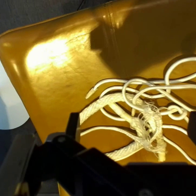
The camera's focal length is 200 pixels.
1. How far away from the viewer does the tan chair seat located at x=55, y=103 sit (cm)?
Roughly 41.1 centimeters from the viewpoint.
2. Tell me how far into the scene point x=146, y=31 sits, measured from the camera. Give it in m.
About 0.323 meters.
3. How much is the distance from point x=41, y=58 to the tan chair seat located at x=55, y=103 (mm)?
About 95 millimeters, straight-line.
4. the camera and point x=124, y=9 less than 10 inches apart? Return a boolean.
false
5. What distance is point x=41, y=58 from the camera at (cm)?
I'd say 38.0 centimeters.
